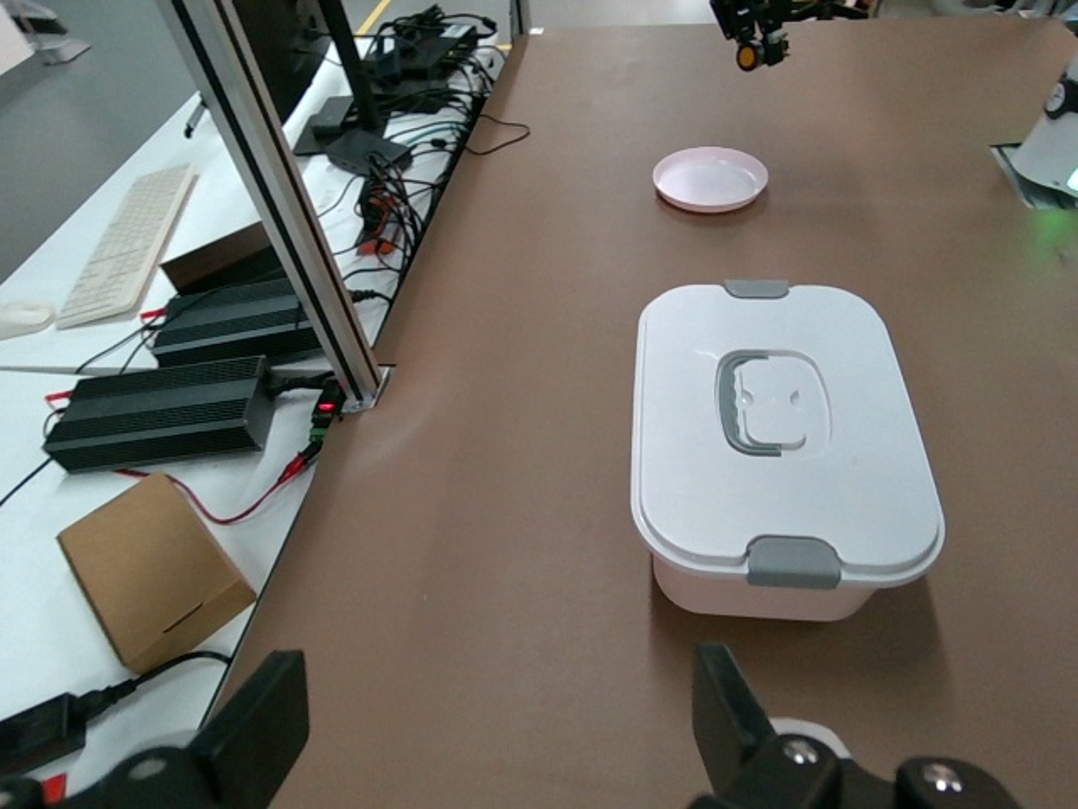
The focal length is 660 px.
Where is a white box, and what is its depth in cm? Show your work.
Pixel: (787, 501)
Edge pixels: (634, 450), (923, 450)
Apparent size = 923 − 634 = 289 px
Actual size ≈ 23.5 cm
Depth = focal length × actual size / apparent size = 660 × 23.5 / 289 = 53.7 cm
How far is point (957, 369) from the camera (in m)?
0.773
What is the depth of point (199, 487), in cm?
76.6
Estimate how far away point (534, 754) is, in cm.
54.9
